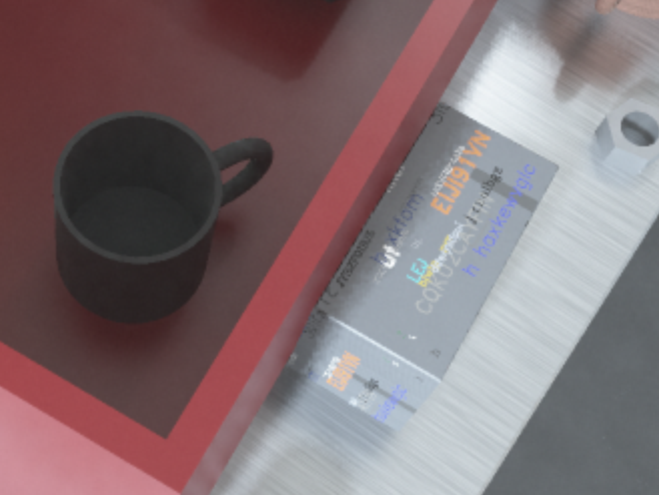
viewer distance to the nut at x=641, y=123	72.1 cm
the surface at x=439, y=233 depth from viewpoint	59.2 cm
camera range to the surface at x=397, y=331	57.0 cm
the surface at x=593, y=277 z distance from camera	68.9 cm
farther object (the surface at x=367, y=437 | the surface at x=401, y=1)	the surface at x=401, y=1
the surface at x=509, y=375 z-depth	65.9 cm
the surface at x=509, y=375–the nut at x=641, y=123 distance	16.2 cm
